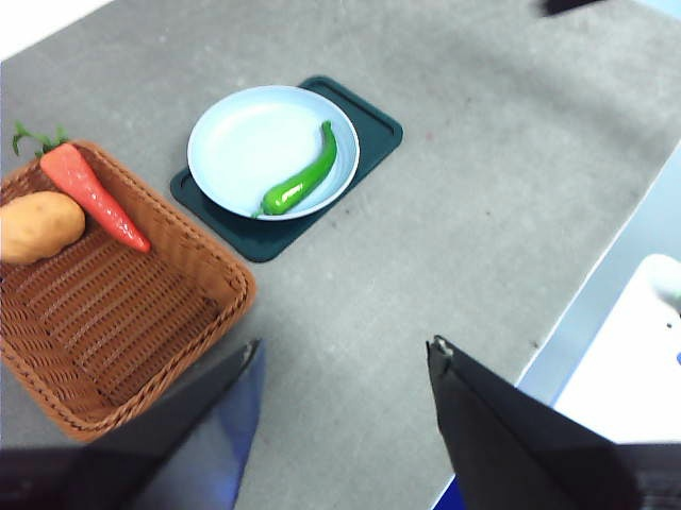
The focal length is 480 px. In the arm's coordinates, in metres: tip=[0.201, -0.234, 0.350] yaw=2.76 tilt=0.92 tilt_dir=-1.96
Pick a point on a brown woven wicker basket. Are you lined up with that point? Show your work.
Brown woven wicker basket: pixel (104, 319)
Going straight down, the gripper lands at: (348, 496)
Error right in the picture ≈ -0.237 m
Error up in the picture ≈ 0.156 m
Picture right, in the arm's axes = (cos(yaw), sin(yaw)) = (cos(2.76), sin(2.76)) = (-0.928, 0.372)
Picture up, in the arm's axes = (-sin(yaw), cos(yaw)) = (-0.372, -0.928)
Move = error right × picture right + error up × picture up = -0.237 × (-0.928, 0.372) + 0.156 × (-0.372, -0.928) = (0.162, -0.233) m
Goal = tip + move = (0.201, -0.234) + (0.162, -0.233) = (0.363, -0.467) m
Length of the move = √(0.162² + (-0.233)²) = 0.284 m
Lined up (within 0.02 m)? 0.284 ≥ 0.02, so no
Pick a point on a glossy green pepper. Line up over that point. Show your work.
Glossy green pepper: pixel (284, 196)
Going straight down, the gripper lands at: (348, 496)
Error right in the picture ≈ -0.070 m
Error up in the picture ≈ 0.300 m
Picture right, in the arm's axes = (cos(yaw), sin(yaw)) = (cos(2.76), sin(2.76)) = (-0.928, 0.372)
Picture up, in the arm's axes = (-sin(yaw), cos(yaw)) = (-0.372, -0.928)
Move = error right × picture right + error up × picture up = -0.070 × (-0.928, 0.372) + 0.300 × (-0.372, -0.928) = (-0.047, -0.304) m
Goal = tip + move = (0.201, -0.234) + (-0.047, -0.304) = (0.154, -0.538) m
Length of the move = √((-0.047)² + (-0.304)²) = 0.308 m
Already lined up (within 0.02 m)? 0.308 ≥ 0.02, so no
